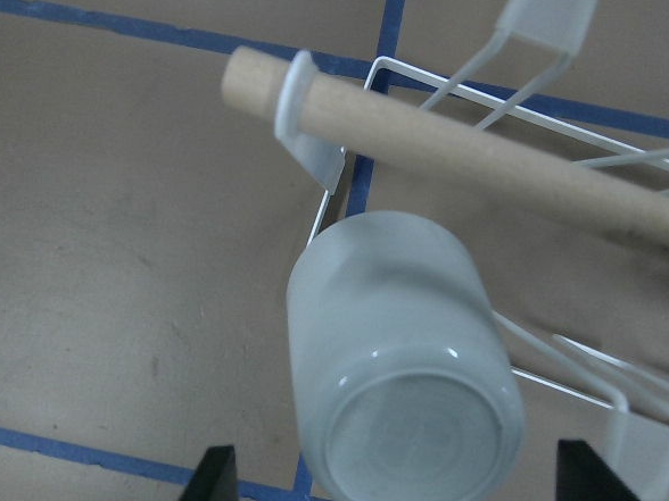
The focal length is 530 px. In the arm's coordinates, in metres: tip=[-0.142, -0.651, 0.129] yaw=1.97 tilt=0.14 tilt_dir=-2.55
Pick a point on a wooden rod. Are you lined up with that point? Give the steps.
Wooden rod: pixel (418, 140)
Spot straight below the gripper: (392, 454)
Error right in the picture ≈ 0.005 m
Error up in the picture ≈ 0.082 m
Picture right, in the arm's axes = (cos(yaw), sin(yaw)) = (cos(1.97), sin(1.97)) = (-0.389, 0.921)
Picture up, in the arm's axes = (-sin(yaw), cos(yaw)) = (-0.921, -0.389)
Move = error right · picture right + error up · picture up = 0.005 · (-0.389, 0.921) + 0.082 · (-0.921, -0.389) = (-0.077, -0.027) m
Goal = tip + move = (-0.142, -0.651) + (-0.077, -0.027) = (-0.219, -0.678) m
Length of the move = √((-0.077)² + (-0.027)²) = 0.082 m
Lined up (within 0.02 m)? 0.082 ≥ 0.02, so no
